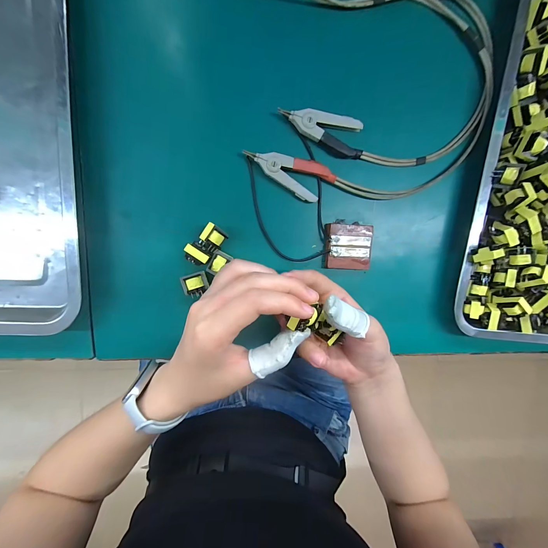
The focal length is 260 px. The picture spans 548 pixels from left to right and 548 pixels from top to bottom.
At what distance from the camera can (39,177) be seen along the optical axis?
0.249 meters

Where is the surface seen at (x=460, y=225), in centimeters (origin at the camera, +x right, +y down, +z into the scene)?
(20.9, -5.4, 29.7)

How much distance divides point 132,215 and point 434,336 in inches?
14.88

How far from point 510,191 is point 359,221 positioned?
14.9 centimetres

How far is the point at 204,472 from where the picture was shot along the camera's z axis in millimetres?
321

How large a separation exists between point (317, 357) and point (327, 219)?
150 mm

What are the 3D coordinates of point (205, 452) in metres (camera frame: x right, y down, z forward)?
(-0.092, 0.240, 0.345)

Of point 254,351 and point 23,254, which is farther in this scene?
point 23,254

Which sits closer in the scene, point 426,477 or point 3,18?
point 3,18

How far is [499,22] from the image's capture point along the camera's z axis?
27.7 centimetres

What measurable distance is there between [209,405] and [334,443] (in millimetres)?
218

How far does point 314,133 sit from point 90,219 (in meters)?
0.235

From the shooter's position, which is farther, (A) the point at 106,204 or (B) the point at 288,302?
(A) the point at 106,204

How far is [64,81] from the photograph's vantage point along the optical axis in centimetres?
22.2

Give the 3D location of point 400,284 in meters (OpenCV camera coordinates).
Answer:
(0.148, 0.012, 0.308)

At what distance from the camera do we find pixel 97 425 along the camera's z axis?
256mm

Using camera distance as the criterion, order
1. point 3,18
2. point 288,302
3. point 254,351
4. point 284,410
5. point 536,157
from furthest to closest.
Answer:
point 284,410
point 536,157
point 3,18
point 254,351
point 288,302

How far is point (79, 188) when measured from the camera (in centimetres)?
23.8

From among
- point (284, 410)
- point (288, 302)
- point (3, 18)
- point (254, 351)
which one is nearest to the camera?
point (288, 302)

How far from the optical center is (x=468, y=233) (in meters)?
0.289

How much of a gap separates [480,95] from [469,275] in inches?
7.64

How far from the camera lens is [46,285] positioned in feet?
0.847

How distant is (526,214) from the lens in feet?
0.865
